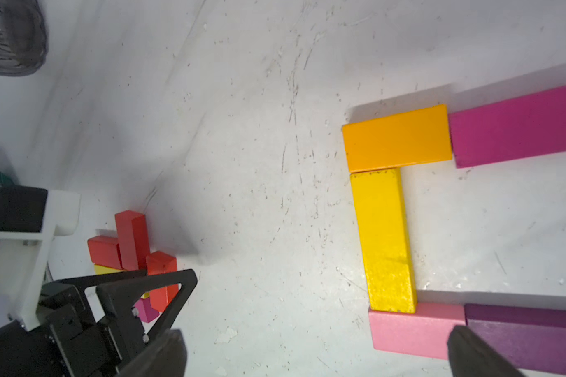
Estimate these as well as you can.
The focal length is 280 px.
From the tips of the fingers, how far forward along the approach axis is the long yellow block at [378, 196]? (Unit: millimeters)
Roughly 91 millimeters
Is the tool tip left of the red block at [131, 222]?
No
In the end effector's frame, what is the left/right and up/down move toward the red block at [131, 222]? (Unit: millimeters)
Left by 194 millimeters, down by 74 millimeters
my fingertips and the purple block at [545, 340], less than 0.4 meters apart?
Yes
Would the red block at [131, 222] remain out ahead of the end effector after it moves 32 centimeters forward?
No
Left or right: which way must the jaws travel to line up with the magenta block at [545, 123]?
Right
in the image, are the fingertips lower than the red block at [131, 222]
Yes
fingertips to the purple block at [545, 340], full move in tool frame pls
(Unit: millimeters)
Right by 127 millimeters, down by 52 millimeters, forward by 39 millimeters
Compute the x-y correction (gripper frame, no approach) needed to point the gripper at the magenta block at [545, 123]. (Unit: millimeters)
Right by 110 millimeters, up by 53 millimeters
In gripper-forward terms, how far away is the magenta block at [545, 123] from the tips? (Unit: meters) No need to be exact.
Roughly 0.07 meters
